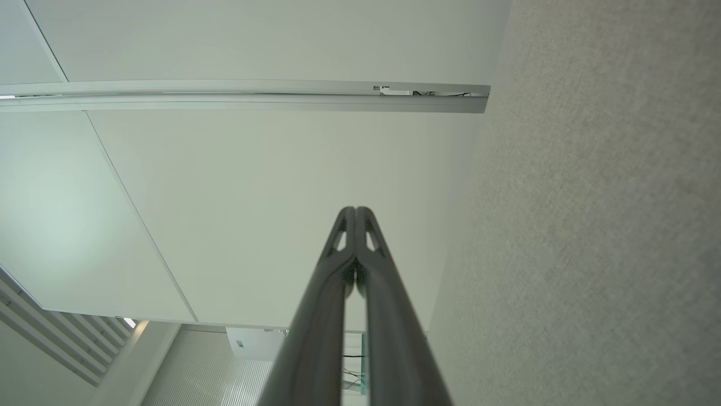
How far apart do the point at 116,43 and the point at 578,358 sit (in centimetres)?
96.9

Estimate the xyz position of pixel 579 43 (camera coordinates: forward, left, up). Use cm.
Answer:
(18.0, -14.9, 10.5)

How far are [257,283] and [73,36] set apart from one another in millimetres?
904

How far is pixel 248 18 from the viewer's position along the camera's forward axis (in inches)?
22.78

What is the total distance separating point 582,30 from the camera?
0.18m

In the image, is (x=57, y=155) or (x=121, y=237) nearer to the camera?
(x=57, y=155)

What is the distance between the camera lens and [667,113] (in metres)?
0.12

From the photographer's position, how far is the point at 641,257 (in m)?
0.13

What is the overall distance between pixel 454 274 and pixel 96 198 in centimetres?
114.1

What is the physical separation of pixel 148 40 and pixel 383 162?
624mm

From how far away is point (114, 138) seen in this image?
0.76 metres

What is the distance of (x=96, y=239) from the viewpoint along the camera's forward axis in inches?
39.94

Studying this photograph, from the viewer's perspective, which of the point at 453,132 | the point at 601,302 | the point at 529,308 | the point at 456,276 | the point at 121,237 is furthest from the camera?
the point at 121,237

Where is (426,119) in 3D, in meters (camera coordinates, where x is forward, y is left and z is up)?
(0.665, -0.161, 0.191)

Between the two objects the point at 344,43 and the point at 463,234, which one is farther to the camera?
the point at 344,43

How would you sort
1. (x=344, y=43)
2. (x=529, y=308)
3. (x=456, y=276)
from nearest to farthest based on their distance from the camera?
(x=529, y=308) → (x=456, y=276) → (x=344, y=43)

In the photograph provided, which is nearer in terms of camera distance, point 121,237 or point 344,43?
point 344,43

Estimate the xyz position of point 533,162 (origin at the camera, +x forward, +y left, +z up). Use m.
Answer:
(0.231, -0.147, 0.031)

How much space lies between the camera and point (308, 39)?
1.940 feet

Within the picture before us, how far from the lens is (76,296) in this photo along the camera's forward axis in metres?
1.25

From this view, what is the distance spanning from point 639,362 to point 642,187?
3.53 inches

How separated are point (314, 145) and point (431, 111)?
0.31m

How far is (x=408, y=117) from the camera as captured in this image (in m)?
0.67
